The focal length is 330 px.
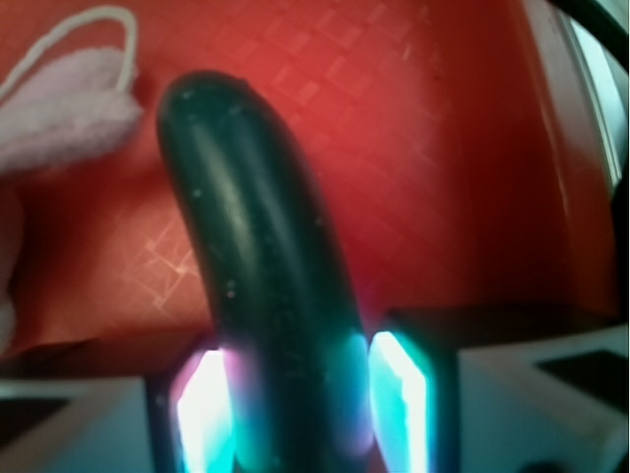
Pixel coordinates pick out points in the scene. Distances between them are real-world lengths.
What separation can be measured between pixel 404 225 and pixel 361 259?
0.038 feet

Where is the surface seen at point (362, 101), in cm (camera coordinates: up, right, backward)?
(3.0, 1.4, -6.9)

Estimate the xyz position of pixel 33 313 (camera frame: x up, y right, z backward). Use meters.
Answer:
(-0.017, -0.060, -0.069)

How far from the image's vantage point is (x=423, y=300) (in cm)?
6.8

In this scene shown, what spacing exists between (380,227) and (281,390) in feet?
0.123

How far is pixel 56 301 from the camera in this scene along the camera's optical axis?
6.9 cm

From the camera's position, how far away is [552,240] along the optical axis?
5.5cm

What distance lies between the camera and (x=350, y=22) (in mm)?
70

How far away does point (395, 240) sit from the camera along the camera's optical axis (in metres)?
0.068

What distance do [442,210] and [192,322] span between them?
5.8 centimetres

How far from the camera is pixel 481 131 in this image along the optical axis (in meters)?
0.064

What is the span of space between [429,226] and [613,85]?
53 mm

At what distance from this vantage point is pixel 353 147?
6.9cm

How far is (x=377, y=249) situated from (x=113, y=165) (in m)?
0.060

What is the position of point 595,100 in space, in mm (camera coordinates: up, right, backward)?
(30, 63, -61)

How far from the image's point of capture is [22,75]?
0.070 meters

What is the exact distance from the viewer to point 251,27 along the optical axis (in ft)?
0.228

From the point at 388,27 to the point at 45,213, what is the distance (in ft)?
0.286
